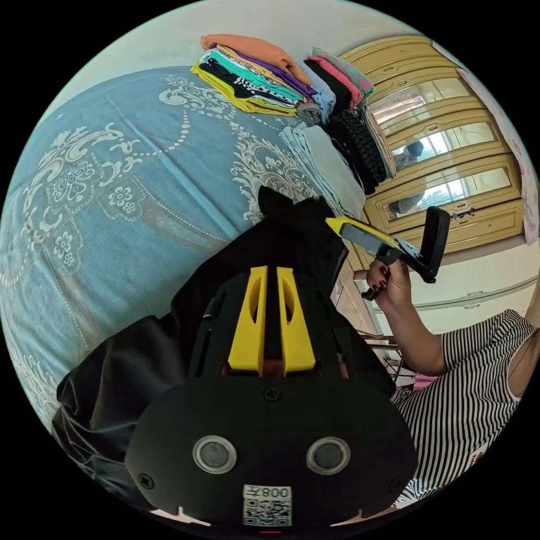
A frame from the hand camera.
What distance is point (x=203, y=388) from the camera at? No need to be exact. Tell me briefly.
Point (x=203, y=388) appears at a camera distance of 5 cm.

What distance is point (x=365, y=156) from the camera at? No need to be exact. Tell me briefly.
Point (x=365, y=156) appears at a camera distance of 69 cm.

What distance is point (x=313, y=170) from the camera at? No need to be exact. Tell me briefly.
Point (x=313, y=170) appears at a camera distance of 54 cm.

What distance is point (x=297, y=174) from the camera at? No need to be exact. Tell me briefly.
Point (x=297, y=174) appears at a camera distance of 51 cm.

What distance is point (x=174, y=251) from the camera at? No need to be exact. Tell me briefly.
Point (x=174, y=251) appears at a camera distance of 25 cm.

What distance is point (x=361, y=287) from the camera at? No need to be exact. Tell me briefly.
Point (x=361, y=287) appears at a camera distance of 220 cm.

